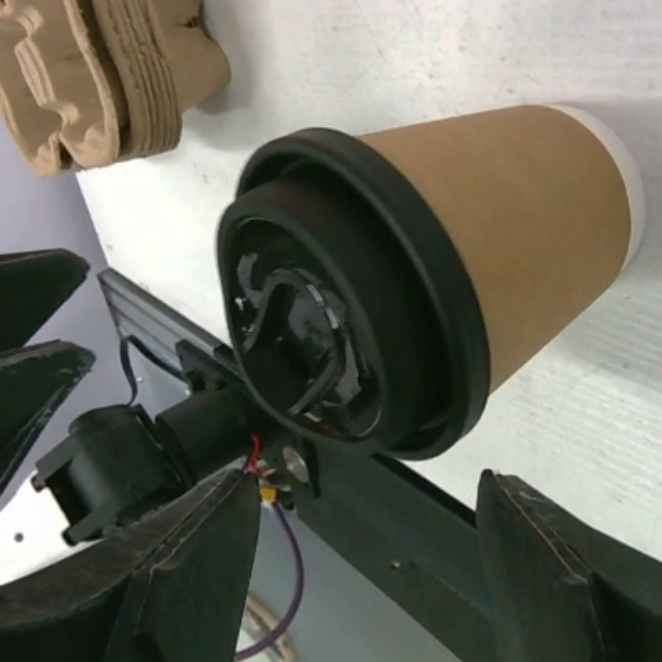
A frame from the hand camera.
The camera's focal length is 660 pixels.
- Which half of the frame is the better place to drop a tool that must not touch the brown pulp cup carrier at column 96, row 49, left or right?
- right
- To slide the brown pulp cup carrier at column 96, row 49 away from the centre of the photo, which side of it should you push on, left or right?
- right
